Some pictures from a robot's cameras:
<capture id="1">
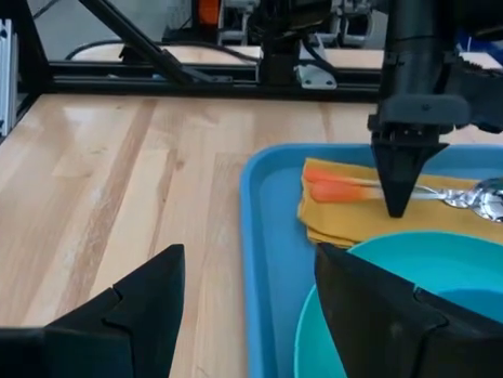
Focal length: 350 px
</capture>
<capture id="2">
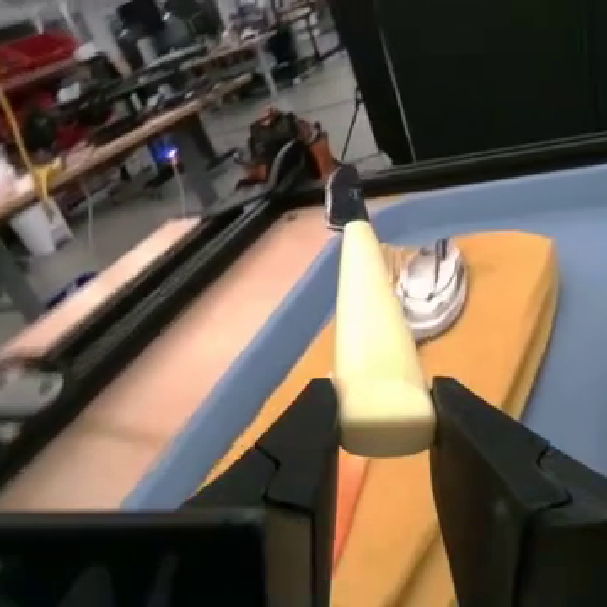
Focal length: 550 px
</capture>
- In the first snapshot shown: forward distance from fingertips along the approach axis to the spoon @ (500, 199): 224 mm.
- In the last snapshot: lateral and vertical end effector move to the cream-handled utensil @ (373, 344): Left by 0 mm; up by 8 mm.
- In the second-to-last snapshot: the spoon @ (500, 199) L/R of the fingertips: Right.
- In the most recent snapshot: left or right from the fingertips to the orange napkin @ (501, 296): Right.
